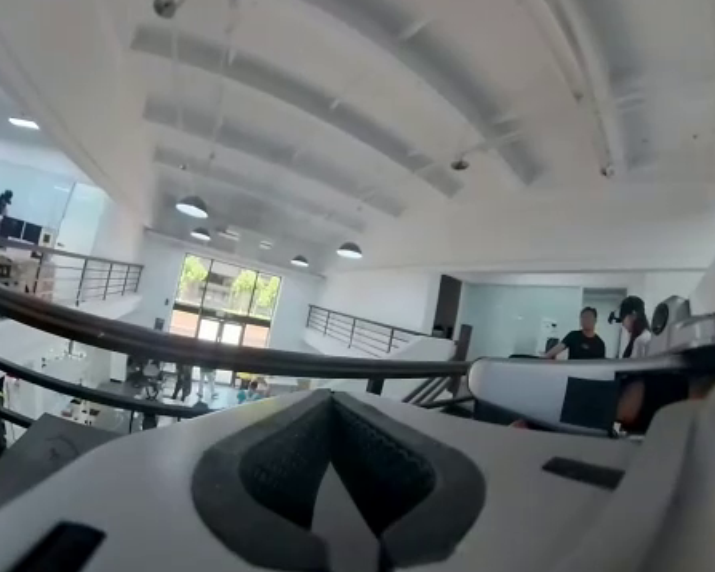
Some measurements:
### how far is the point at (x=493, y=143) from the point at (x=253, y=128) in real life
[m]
3.72 metres

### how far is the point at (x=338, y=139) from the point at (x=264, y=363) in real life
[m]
3.93 metres

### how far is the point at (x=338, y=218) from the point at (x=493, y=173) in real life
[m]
3.77 metres

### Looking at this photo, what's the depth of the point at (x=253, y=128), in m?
3.35 metres

